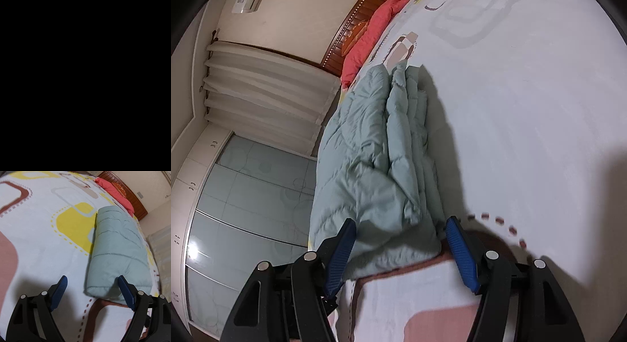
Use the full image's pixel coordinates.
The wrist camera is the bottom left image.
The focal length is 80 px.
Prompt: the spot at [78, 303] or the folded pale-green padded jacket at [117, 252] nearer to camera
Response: The spot at [78, 303].

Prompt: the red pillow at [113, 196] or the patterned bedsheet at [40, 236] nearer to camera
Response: The patterned bedsheet.

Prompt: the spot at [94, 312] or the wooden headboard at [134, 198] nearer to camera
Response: The spot at [94, 312].

